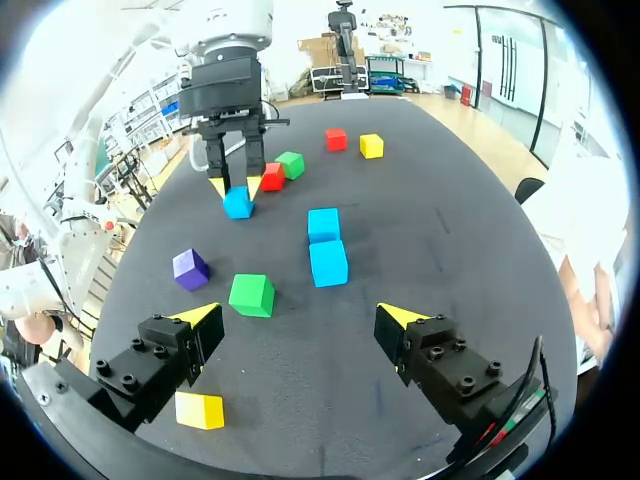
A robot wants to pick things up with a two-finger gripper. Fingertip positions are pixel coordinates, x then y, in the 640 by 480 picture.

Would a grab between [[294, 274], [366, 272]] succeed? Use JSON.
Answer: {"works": true}

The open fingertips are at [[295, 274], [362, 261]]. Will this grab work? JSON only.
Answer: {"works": true}

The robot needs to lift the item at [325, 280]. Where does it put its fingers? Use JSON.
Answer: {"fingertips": [[302, 272], [356, 265]]}

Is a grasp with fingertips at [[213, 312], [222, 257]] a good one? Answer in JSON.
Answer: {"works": false, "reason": "misses"}

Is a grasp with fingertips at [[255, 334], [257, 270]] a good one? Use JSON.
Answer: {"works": true}

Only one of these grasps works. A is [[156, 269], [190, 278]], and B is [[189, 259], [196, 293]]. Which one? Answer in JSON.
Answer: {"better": "B", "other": "finger_hits_object"}

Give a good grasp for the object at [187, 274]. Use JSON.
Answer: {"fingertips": [[172, 276], [215, 284]]}

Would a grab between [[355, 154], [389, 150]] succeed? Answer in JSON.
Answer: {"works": true}

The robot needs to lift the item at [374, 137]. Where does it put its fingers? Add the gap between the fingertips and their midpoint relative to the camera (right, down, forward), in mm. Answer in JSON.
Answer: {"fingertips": [[356, 151], [385, 149]], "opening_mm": 52, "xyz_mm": [108, -137, 322]}

